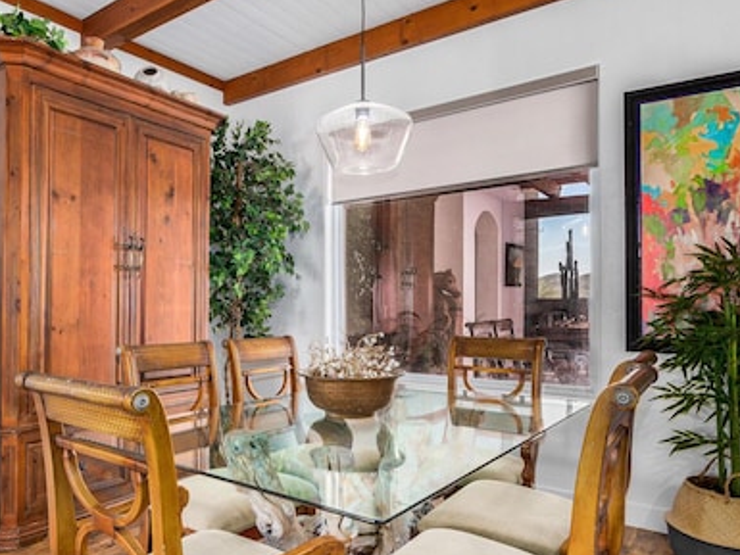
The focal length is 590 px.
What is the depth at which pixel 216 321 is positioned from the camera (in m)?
4.13

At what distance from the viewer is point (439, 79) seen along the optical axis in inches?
149

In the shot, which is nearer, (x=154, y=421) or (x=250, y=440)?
(x=154, y=421)

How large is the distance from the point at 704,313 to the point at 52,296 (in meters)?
2.96

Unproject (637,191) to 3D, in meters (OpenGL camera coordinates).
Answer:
(1.30, 0.42, -3.10)

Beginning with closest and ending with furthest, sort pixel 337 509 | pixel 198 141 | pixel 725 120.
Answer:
pixel 337 509 < pixel 725 120 < pixel 198 141

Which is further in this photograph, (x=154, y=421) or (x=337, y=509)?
(x=337, y=509)

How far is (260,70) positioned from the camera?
4422 mm

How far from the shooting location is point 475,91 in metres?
3.63

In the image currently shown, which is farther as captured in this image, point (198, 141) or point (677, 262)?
point (198, 141)

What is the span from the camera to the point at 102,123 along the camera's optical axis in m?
2.92

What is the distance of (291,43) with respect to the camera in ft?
13.3

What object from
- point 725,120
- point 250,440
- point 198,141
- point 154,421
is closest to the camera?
point 154,421

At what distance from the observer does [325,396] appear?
2044mm

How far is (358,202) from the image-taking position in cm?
420

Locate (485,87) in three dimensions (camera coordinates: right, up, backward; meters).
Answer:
(0.66, 1.12, -3.60)

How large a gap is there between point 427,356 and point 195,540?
2654mm

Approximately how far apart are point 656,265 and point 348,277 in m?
1.96

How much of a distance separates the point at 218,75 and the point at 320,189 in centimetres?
126

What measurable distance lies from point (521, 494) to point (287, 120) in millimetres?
3252

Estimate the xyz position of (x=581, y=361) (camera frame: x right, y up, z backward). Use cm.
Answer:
(114, -47, -338)

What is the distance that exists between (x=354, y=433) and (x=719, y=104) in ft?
7.54

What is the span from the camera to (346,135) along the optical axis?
2.29 m
